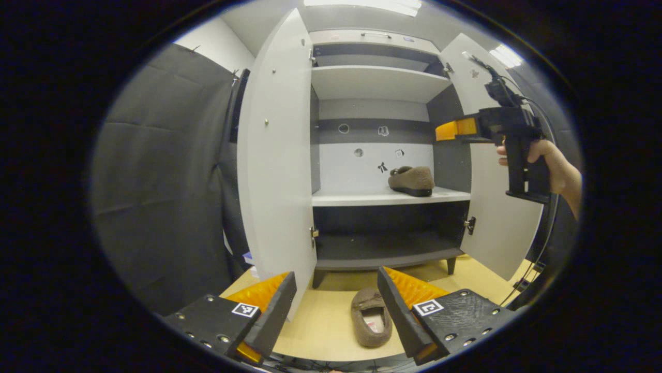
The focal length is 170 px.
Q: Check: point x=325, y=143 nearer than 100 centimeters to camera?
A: yep
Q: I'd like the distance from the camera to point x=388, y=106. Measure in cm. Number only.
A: 59.2
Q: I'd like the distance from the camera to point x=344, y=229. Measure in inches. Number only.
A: 25.2
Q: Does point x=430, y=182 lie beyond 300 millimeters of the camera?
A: yep
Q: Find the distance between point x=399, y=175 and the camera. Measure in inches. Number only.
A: 18.0
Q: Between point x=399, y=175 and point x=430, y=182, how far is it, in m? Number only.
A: 0.108
